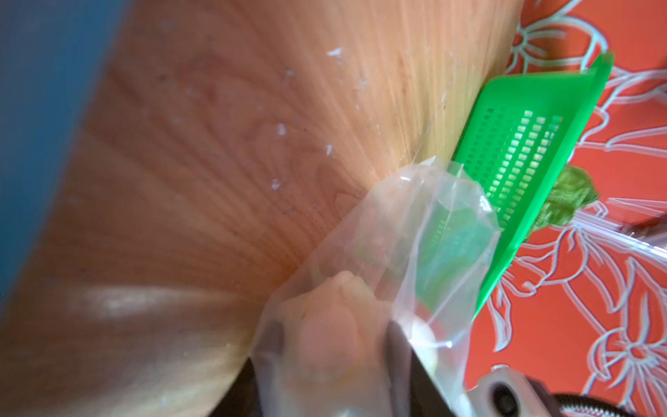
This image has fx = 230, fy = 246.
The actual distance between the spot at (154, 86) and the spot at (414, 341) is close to 18.6 cm.
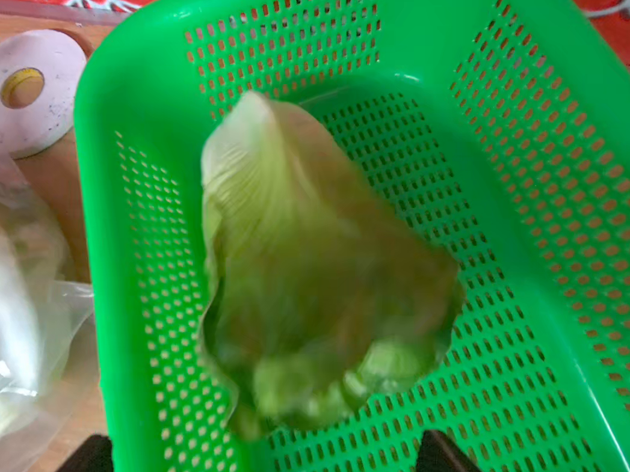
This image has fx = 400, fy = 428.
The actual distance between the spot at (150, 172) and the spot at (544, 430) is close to 26.6 cm.
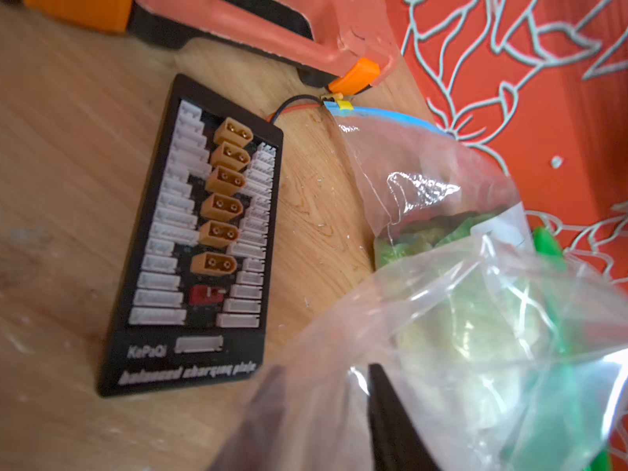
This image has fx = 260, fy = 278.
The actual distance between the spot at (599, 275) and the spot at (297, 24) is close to 71.9 cm.
